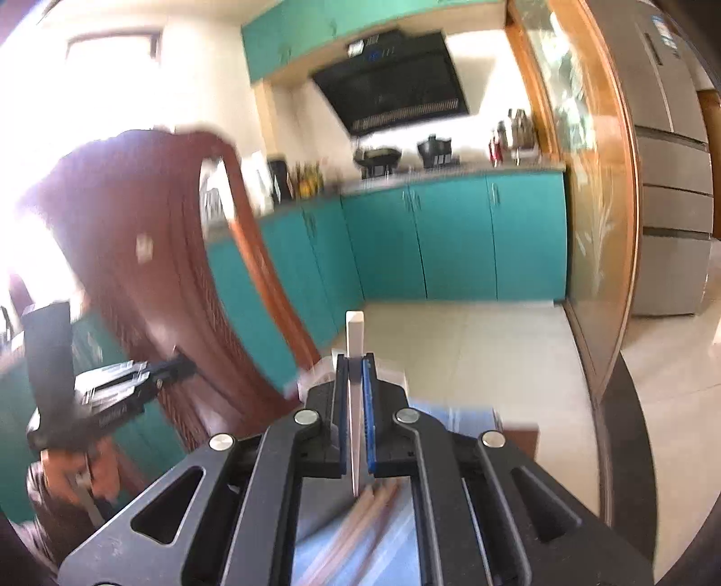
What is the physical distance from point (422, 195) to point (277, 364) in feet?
3.57

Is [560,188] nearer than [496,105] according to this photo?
Yes

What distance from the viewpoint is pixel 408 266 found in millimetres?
1597

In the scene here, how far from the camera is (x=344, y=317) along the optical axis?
1.61 m

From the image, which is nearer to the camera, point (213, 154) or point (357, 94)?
point (213, 154)

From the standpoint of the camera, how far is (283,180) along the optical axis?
1371mm

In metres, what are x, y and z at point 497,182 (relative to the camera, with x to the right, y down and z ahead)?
(0.690, -0.541, 1.162)

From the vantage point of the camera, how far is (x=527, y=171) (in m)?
1.06

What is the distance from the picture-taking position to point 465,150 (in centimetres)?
156.6

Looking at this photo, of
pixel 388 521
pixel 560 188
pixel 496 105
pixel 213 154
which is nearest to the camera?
pixel 388 521

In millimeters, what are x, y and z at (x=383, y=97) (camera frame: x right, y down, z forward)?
(174, -1263, 1468)

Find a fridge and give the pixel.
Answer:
(671,189)

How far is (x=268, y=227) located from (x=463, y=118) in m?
1.45

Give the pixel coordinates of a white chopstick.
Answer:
(354, 333)

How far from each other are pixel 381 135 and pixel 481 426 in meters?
1.93

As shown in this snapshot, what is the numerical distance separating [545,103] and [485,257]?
1.02m

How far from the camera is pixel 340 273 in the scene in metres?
1.58

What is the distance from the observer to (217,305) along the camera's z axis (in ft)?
1.21

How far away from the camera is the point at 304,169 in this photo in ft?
6.32
